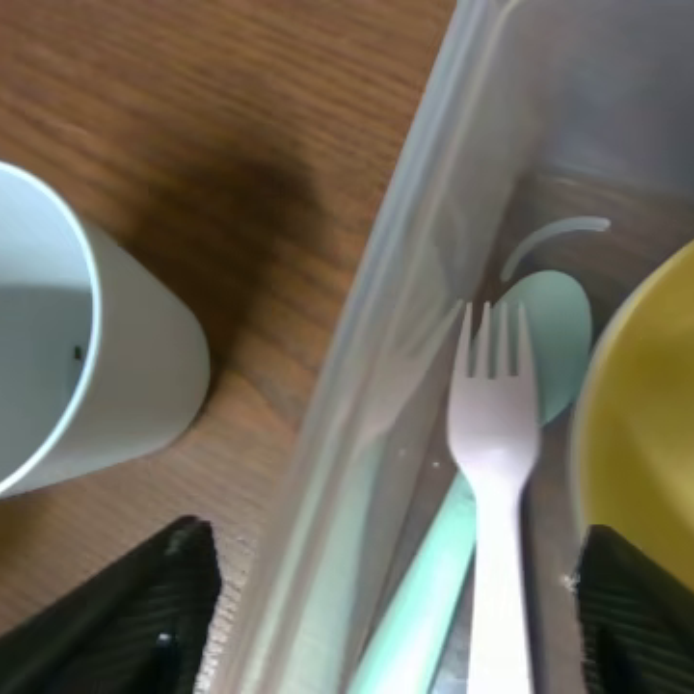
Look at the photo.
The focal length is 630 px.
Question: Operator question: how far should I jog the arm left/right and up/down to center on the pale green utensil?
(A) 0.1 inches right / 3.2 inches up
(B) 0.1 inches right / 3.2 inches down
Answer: B

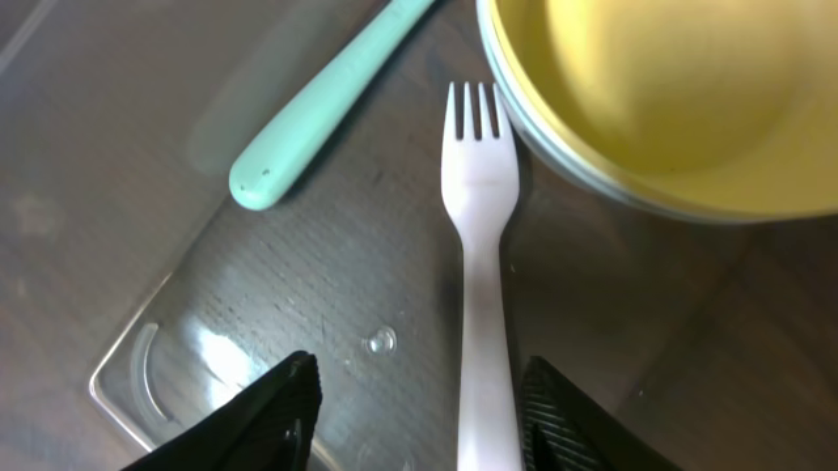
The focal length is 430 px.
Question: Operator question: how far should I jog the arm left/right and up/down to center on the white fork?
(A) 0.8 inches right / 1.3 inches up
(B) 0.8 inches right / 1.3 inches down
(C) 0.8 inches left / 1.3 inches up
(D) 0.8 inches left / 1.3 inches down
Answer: A

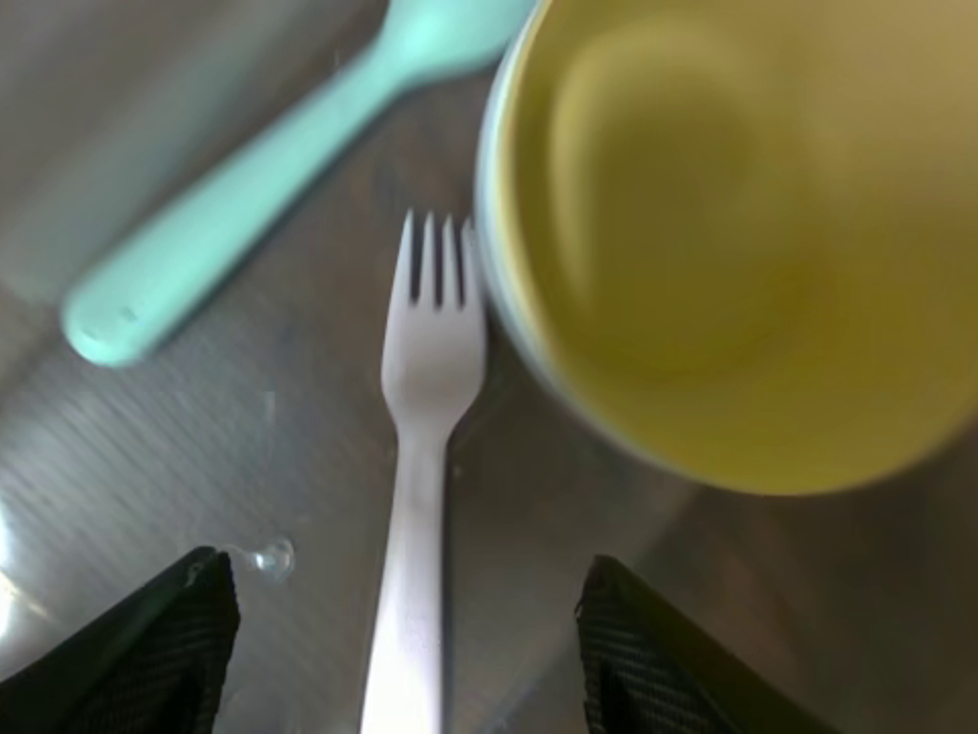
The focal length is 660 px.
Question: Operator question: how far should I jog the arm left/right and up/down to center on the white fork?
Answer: 0.3 inches right / 0.2 inches up

